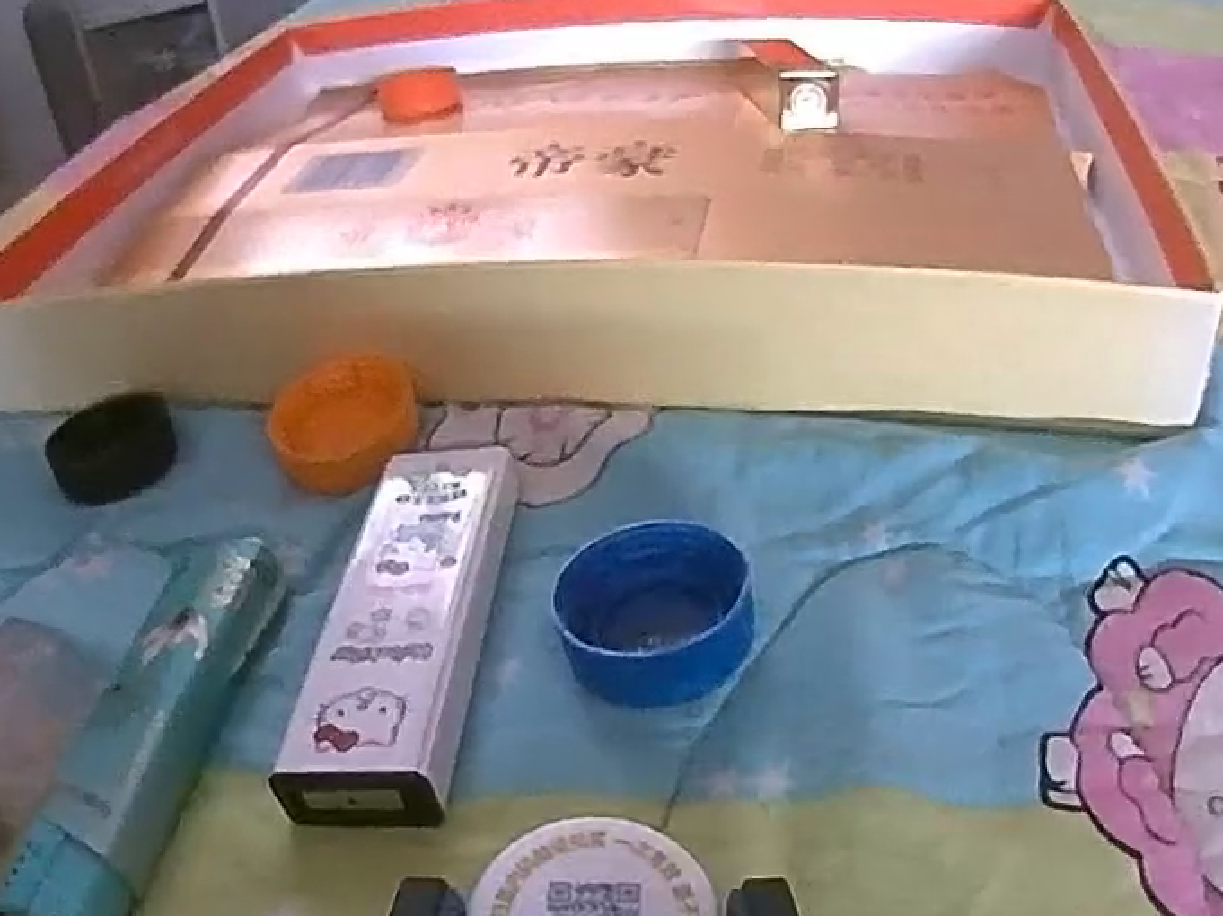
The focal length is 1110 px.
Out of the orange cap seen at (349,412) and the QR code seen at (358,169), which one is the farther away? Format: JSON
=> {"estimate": "QR code"}
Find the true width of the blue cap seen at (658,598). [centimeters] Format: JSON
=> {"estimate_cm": 3.0}
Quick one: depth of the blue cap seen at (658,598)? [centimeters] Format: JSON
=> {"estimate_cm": 17.6}
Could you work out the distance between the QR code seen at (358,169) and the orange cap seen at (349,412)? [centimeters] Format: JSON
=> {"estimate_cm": 13.9}
